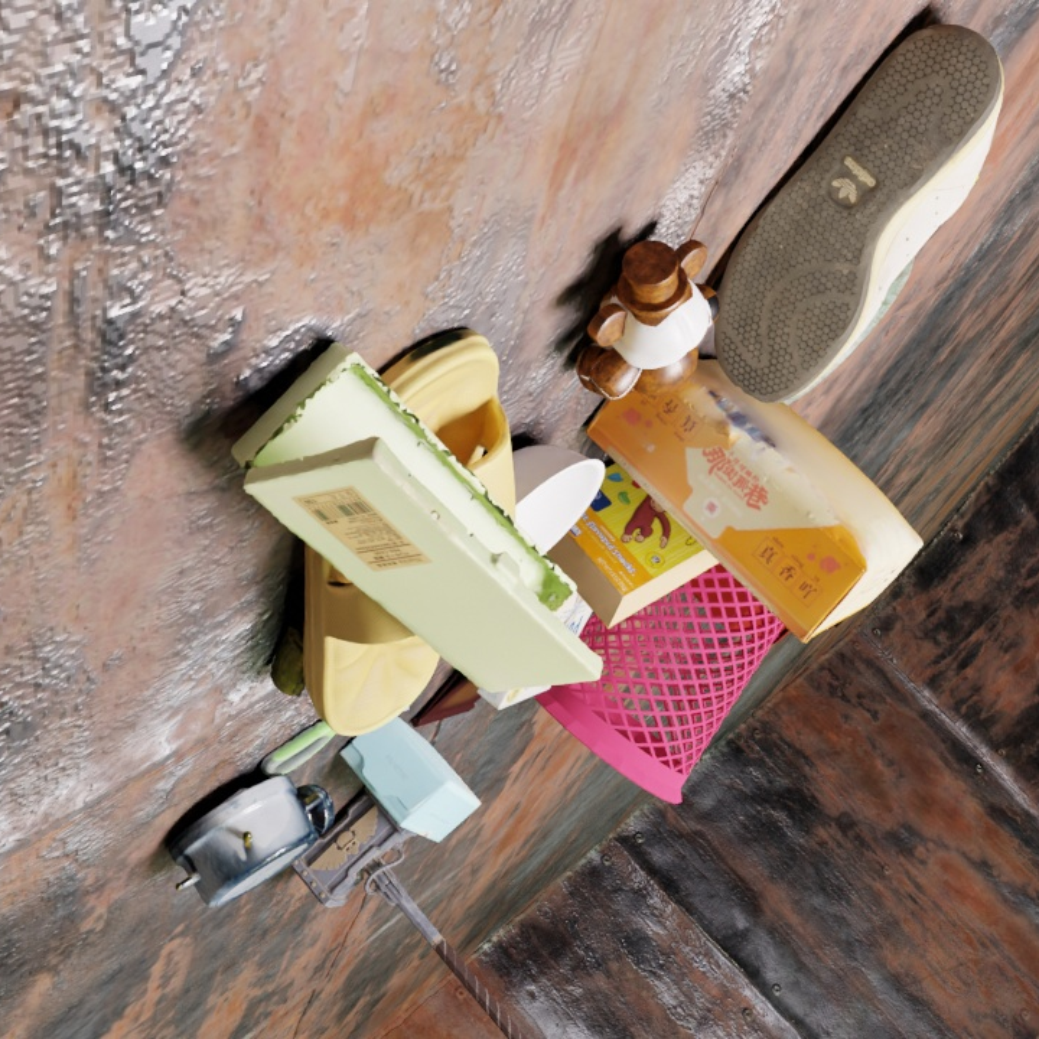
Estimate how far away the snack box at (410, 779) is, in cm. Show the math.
Edges: (362, 735), (450, 833)
Physical span across the line of sight ≈ 10.5 cm
Apparent span = √((450 − 362)² + (833 − 735)²) = 132 px
Focal length ≈ 1320 px
Depth = focal length × physical span ÷ apparent span = 1320 × 10.5 ÷ 132 = 105.0 cm
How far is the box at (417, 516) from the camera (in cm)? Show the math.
Edges: (293, 383), (591, 681)
Physical span across the line of sight ≈ 18.6 cm
Apparent span = √((591 − 293)² + (681 − 383)²) = 421 px
Depth = focal length × physical span ÷ apparent span = 1320 × 18.6 ÷ 421 = 58.3 cm
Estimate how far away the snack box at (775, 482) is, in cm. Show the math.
Edges: (643, 374), (877, 595)
Physical span across the line of sight ≈ 20.8 cm
Apparent span = √((877 − 643)² + (595 − 374)²) = 322 px
Depth = focal length × physical span ÷ apparent span = 1320 × 20.8 ÷ 322 = 85.3 cm
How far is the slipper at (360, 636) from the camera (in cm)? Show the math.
Edges: (487, 341), (322, 718)
Physical span across the line of sight ≈ 20.9 cm
Apparent span = √((487 − 322)² + (718 − 341)²) = 412 px
Depth = focal length × physical span ÷ apparent span = 1320 × 20.9 ÷ 412 = 67.0 cm
